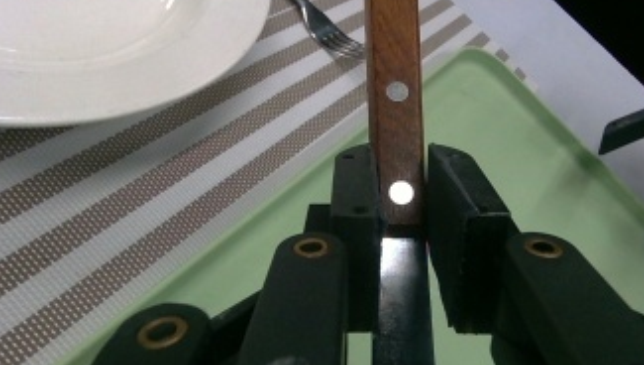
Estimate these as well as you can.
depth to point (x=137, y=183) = 0.193 metres
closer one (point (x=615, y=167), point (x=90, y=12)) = Point (x=90, y=12)
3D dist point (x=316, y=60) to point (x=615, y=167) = 0.280 metres
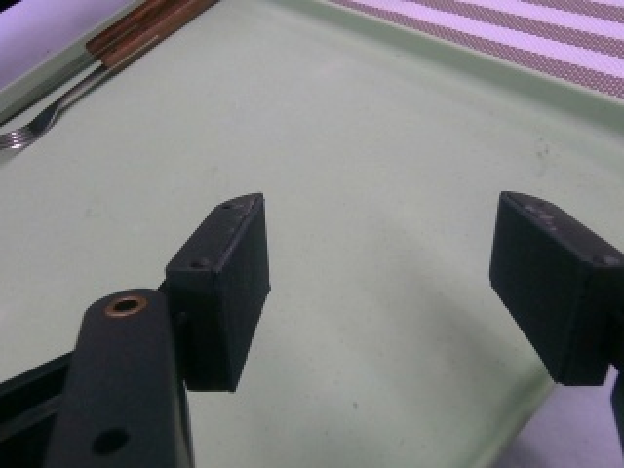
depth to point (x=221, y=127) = 0.233 metres
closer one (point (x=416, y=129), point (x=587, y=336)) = Point (x=587, y=336)
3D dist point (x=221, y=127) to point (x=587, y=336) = 0.202 metres
